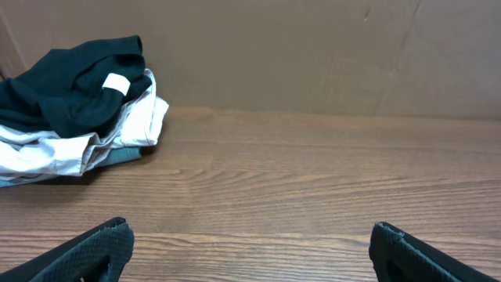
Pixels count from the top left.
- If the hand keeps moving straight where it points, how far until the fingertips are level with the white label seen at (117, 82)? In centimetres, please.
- Approx. 29.6 centimetres
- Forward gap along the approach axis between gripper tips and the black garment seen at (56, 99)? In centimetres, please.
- Approx. 23.8 centimetres
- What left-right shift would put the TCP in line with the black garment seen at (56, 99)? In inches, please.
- 9.6 inches left
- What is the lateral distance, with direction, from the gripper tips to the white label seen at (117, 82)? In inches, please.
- 7.6 inches left
